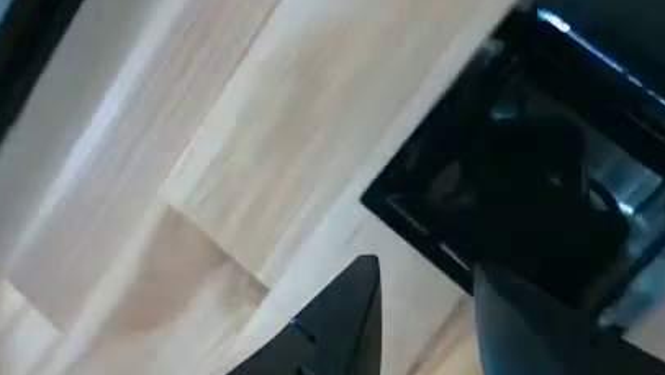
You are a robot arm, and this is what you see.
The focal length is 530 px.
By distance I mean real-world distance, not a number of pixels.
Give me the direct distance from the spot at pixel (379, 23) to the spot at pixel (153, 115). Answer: 6.8 cm
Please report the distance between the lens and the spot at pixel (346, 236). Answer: 13.5 cm
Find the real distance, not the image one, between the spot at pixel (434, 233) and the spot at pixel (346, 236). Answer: 2.4 cm
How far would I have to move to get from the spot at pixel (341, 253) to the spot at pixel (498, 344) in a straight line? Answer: 5.6 cm
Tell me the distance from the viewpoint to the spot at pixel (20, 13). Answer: 15.5 cm
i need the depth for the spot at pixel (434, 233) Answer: 12.2 cm
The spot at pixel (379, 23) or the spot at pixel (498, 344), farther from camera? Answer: The spot at pixel (379, 23)
